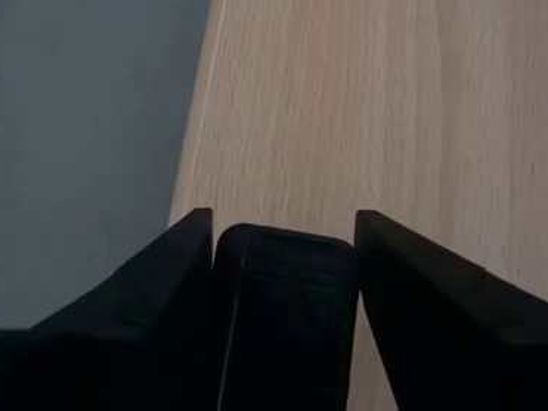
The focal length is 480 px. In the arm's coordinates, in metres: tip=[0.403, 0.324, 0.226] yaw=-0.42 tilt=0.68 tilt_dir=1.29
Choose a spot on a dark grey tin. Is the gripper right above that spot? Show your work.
Dark grey tin: at (284, 309)
Where the gripper would land: (288, 232)
Offset right in the picture ≈ 0.000 m
Offset up in the picture ≈ -0.017 m
Picture right, in the arm's axes = (cos(yaw), sin(yaw)) = (cos(-0.42), sin(-0.42)) = (0.913, -0.408)
Picture up, in the arm's axes = (-sin(yaw), cos(yaw)) = (0.408, 0.913)
Move = offset right · picture right + offset up · picture up = 0.000 · (0.913, -0.408) + (-0.017) · (0.408, 0.913) = (-0.007, -0.016) m
New position = tip + move = (0.403, 0.324) + (-0.007, -0.016) = (0.396, 0.308) m
Length of the move = √((-0.007)² + (-0.016)²) = 0.017 m
Lined up (within 0.02 m)? 0.017 < 0.02, so yes
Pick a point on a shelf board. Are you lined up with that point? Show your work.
Shelf board: at (433, 87)
Where the gripper would land: (288, 232)
Offset right in the picture ≈ 0.055 m
Offset up in the picture ≈ 0.063 m
Picture right, in the arm's axes = (cos(yaw), sin(yaw)) = (cos(-0.42), sin(-0.42)) = (0.913, -0.408)
Picture up, in the arm's axes = (-sin(yaw), cos(yaw)) = (0.408, 0.913)
Move = offset right · picture right + offset up · picture up = 0.055 · (0.913, -0.408) + 0.063 · (0.408, 0.913) = (0.076, 0.035) m
New position = tip + move = (0.403, 0.324) + (0.076, 0.035) = (0.479, 0.359) m
Length of the move = √(0.076² + 0.035²) = 0.084 m
Lined up (within 0.02 m)? 0.084 ≥ 0.02, so no
